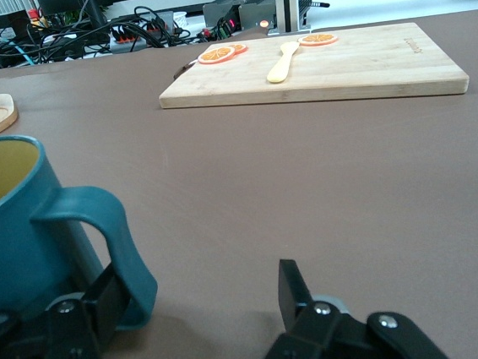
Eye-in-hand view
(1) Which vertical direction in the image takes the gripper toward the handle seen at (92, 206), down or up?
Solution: Up
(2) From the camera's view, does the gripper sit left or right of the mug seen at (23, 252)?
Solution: Right
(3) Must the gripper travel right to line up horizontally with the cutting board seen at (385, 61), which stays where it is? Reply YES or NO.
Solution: YES
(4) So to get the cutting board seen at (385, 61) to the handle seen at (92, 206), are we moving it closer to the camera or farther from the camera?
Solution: Closer
